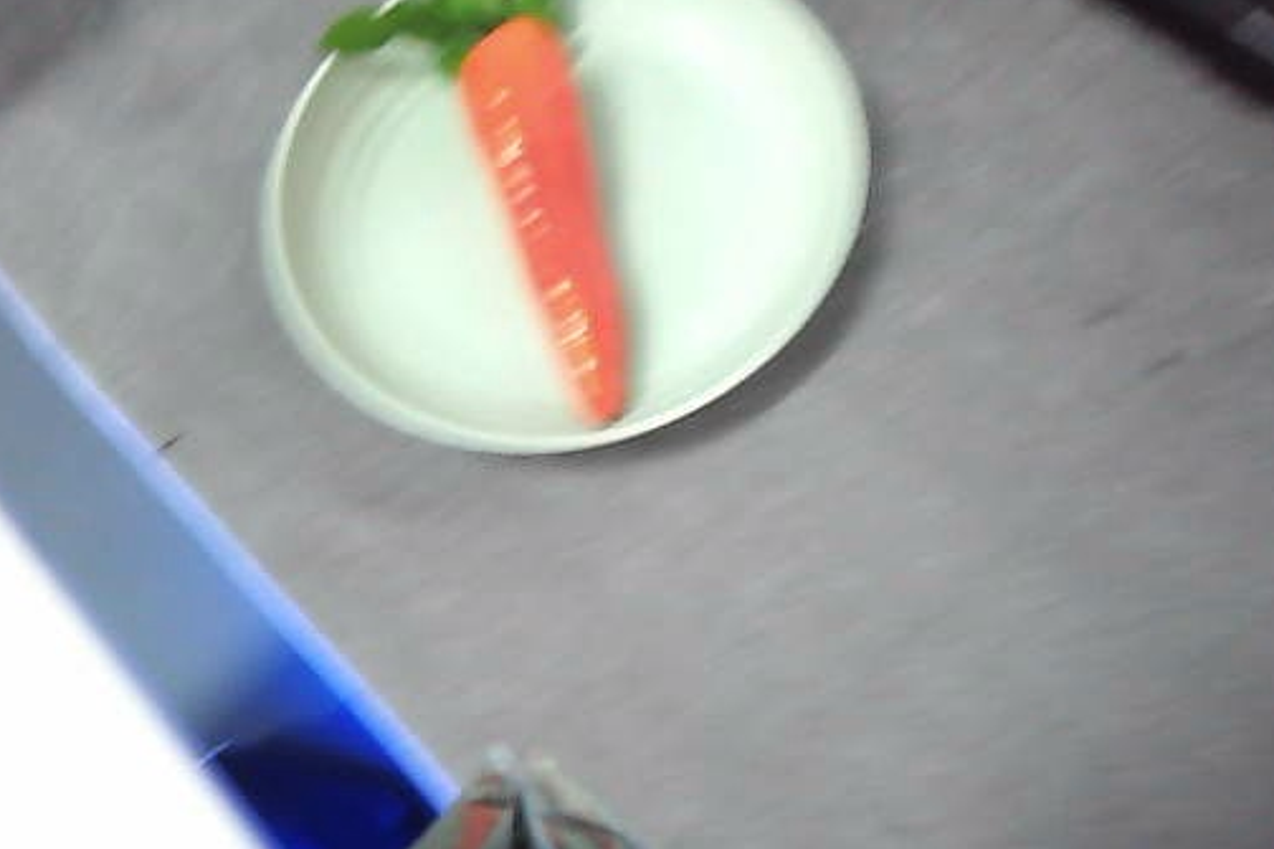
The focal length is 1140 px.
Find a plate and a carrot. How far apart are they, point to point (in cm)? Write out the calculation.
Plate: at (723, 105), depth ~ 40.7 cm
Carrot: at (487, 16), depth ~ 41.2 cm
Difference in the image plane ~ 9.0 cm
Depth difference = 41.2 - 40.7 = 0.5 cm
Distance = sqrt(difference in the image plane**2 + depth difference**2) = sqrt(9.0**2 + 0.5**2) = 9.0 cm
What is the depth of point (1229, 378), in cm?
35.5
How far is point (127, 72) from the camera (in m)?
0.453
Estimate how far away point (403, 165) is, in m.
0.423
